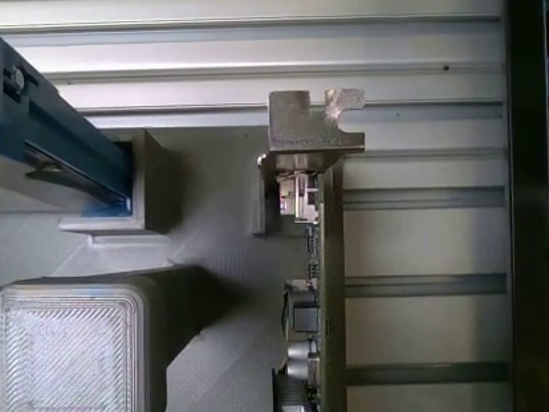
**Depth to the spot at (454,47), please. Use inches.**
9.7 inches

**Estimate the distance from the camera to the spot at (264,33). Use inches.**
9.7 inches

**From the spot at (45,106), how far is the spot at (454,47) in inches?**
7.5 inches

**How far is the spot at (45,106) from me, looking through this camera in inches?**
4.8 inches

**The spot at (419,284): more than 20 inches from the lens or not?**
nope

**What distance is the spot at (535,333) from the camera at in inches?**
8.5 inches

